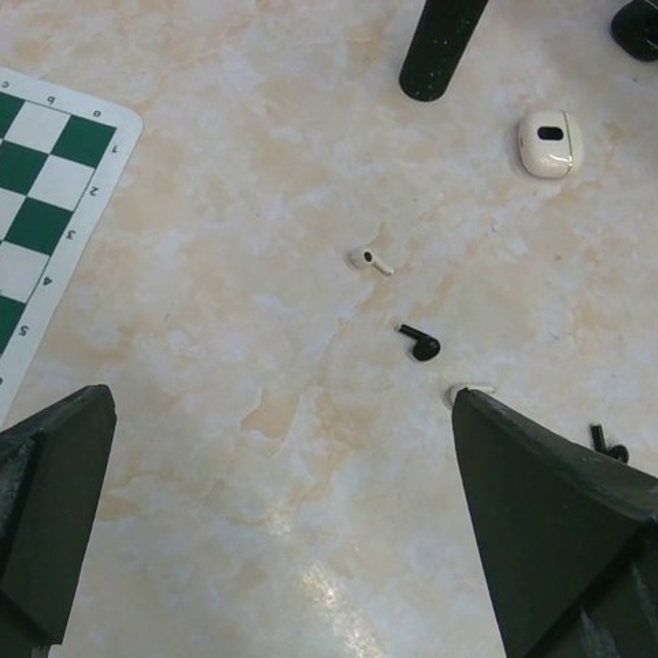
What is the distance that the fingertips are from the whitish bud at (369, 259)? about 0.281 metres
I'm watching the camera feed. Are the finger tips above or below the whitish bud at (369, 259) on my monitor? below
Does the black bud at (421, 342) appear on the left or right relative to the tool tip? right
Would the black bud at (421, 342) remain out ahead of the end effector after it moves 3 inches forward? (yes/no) yes
